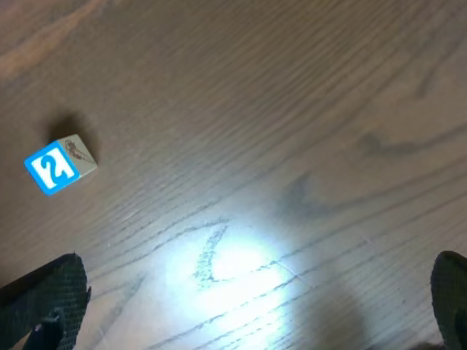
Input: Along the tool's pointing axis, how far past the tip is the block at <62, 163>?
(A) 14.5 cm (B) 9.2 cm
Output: (A)
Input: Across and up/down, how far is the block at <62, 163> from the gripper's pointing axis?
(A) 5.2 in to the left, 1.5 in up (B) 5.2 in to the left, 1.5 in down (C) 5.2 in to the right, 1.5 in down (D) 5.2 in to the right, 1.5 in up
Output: (B)
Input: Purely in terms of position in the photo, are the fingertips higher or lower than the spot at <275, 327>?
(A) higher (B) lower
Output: (A)
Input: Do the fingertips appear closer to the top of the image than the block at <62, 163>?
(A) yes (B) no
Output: (B)
